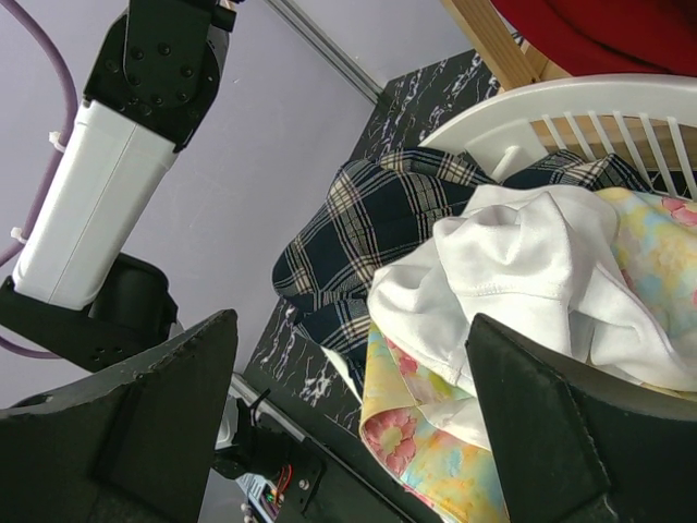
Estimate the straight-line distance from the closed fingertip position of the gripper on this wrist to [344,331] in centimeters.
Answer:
22.3

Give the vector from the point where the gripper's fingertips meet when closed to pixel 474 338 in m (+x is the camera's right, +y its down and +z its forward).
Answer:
(0.042, 0.004, -0.008)

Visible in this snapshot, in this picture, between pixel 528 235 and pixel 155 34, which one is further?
pixel 528 235

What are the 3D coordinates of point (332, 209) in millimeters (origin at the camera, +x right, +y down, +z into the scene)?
(-22, -61, 463)

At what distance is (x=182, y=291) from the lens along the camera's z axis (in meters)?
0.838

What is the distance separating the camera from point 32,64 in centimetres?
66.5

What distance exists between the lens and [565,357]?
10.0 cm

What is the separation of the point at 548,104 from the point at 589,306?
0.713 ft

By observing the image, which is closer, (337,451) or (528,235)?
(528,235)

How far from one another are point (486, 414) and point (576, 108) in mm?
339

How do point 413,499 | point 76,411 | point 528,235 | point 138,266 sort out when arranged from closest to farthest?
point 76,411, point 528,235, point 138,266, point 413,499

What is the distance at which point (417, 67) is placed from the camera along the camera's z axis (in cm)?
91.5

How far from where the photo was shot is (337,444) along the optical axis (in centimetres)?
58.7

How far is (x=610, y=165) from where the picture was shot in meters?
0.373

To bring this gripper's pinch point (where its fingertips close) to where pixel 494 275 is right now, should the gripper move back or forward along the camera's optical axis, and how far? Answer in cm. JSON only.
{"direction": "forward", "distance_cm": 12.8}

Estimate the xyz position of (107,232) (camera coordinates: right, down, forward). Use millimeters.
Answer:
(-153, -21, 263)

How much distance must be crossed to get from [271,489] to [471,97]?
0.711 metres

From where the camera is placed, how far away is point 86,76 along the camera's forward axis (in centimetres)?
70.5

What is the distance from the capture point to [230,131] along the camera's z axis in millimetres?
856

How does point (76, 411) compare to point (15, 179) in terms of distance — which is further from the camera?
point (15, 179)

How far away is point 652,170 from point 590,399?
39.0 cm

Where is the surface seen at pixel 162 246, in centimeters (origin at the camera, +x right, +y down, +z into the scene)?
(-36.2, -3.7, 80.9)

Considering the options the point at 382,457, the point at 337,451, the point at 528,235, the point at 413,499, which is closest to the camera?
the point at 528,235

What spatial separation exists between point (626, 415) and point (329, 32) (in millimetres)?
1013

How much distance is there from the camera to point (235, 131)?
0.862m

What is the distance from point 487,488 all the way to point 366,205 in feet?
0.941

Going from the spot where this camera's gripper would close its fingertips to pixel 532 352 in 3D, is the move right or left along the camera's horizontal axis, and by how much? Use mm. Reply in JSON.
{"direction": "right", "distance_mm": 45}
